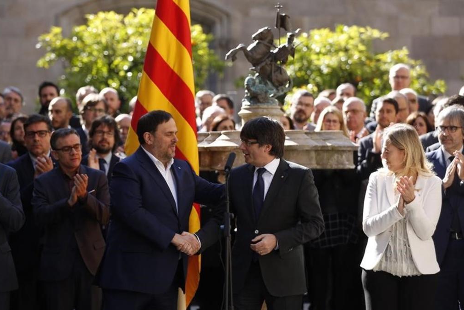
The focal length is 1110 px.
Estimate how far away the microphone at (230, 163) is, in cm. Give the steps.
Edges: (233, 152), (226, 173)
Actual size across the view ~ 15.7 cm
Apparent size = sqrt((233 - 226)**2 + (173 - 152)**2) = 22 px
Depth = focal length * actual size / apparent size = 1110 * 15.7 / 22 = 792.1 cm
